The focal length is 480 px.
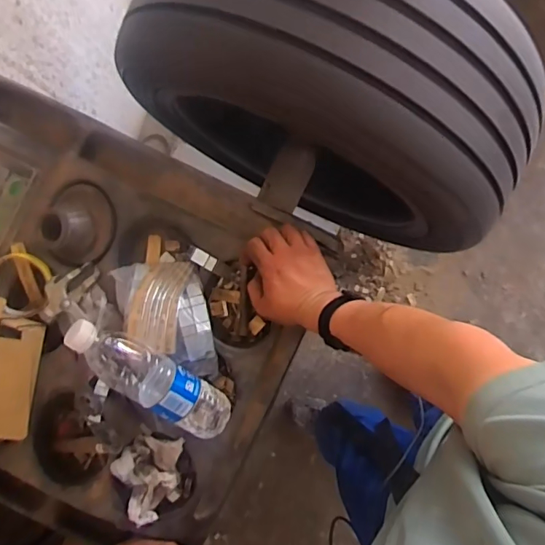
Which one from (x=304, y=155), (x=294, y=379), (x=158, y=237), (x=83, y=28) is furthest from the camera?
(x=294, y=379)

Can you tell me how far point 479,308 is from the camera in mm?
1366

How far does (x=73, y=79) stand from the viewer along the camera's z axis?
3.577ft

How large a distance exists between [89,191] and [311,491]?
111.4 cm

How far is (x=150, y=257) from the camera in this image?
655 millimetres

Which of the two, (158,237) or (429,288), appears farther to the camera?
(429,288)

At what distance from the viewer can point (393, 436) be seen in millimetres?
782

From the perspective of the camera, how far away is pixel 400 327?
43.7cm

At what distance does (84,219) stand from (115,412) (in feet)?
0.82

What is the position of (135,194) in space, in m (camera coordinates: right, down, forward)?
(-0.176, -0.100, 0.616)

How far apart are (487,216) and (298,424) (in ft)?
2.90

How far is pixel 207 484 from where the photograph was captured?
2.055 feet

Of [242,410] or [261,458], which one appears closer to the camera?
[242,410]

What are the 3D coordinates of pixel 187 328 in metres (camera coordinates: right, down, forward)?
(-0.108, 0.071, 0.608)

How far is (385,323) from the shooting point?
0.46m

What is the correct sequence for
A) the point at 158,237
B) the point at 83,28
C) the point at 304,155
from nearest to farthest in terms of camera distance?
the point at 158,237 < the point at 304,155 < the point at 83,28

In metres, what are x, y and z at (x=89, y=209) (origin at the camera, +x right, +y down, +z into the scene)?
(-0.235, -0.081, 0.612)

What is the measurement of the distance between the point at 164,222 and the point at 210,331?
0.511ft

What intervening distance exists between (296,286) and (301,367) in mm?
837

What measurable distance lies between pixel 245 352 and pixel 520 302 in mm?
1050

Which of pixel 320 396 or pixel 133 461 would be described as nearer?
pixel 133 461

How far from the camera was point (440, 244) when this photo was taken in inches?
28.86

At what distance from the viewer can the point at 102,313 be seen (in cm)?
59.4
